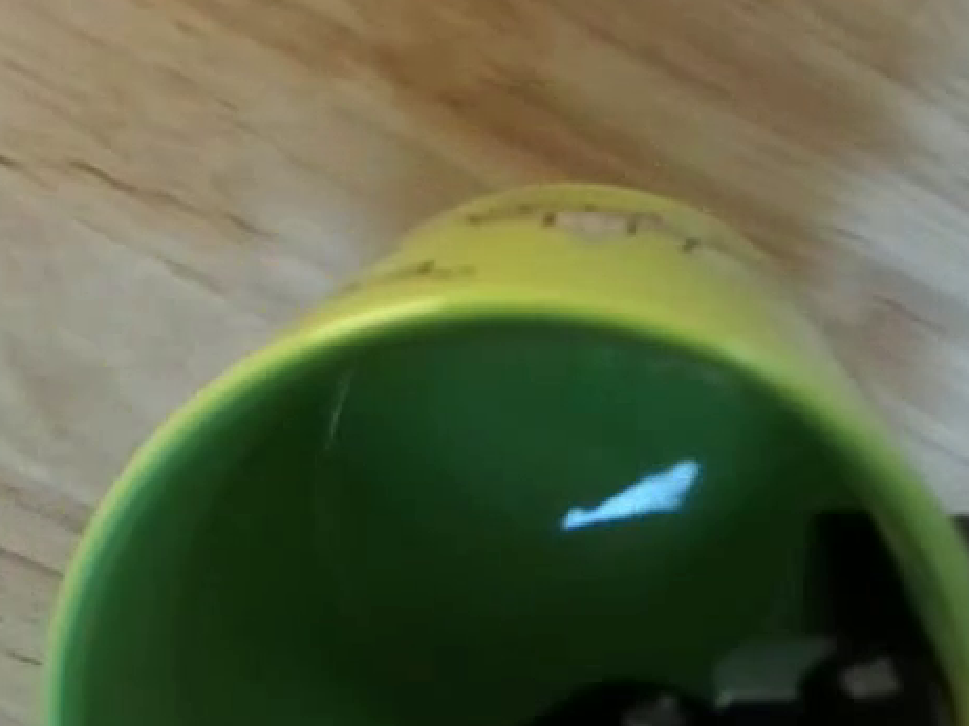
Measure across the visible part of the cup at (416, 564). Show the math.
True span ≈ 7.4 cm
Edges: (49, 631), (918, 474)
Span in pixels = sqrt((918 - 49)^2 + (631 - 474)^2) = 883 px
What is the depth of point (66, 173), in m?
0.274
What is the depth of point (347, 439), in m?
0.215
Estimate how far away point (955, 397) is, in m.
0.286
